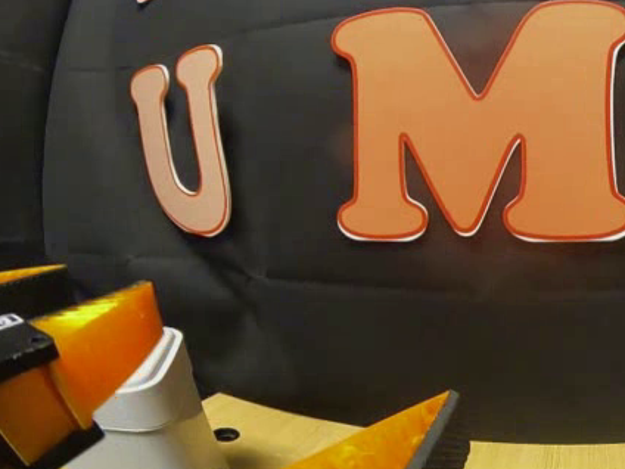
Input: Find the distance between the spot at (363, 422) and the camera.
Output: 69.4 cm.
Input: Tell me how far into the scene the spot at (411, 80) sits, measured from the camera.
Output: It's about 49.1 cm away.
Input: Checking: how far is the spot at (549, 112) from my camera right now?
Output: Estimated at 41.5 cm.
